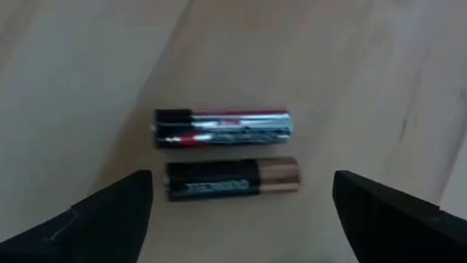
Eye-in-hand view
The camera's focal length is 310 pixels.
Physically, the silver battery near [223, 127] is about 5.0cm in length.
The silver battery near [223, 127] is approximately 1.2cm in width.
A straight line from the silver battery near [223, 127] to the copper-ended battery near [233, 179] would be 1.8cm long.
